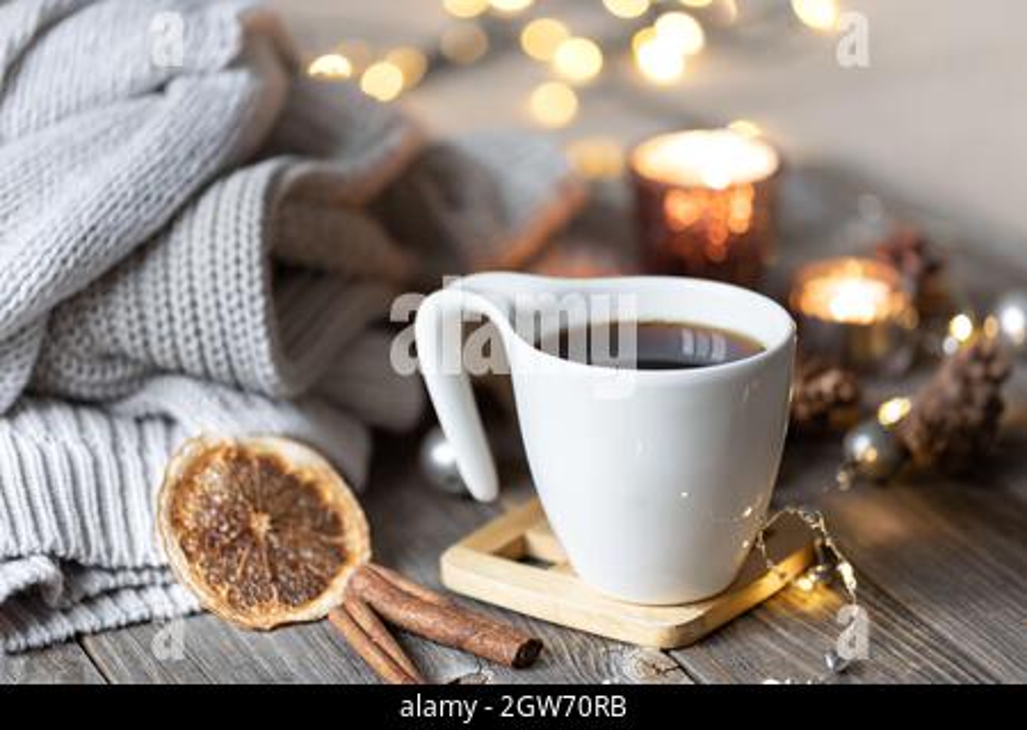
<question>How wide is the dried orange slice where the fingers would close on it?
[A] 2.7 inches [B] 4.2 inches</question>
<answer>[A]</answer>
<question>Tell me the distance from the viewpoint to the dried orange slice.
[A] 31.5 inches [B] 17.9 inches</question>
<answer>[A]</answer>
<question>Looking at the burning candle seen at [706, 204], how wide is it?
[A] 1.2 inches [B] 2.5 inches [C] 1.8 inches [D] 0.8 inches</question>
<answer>[B]</answer>
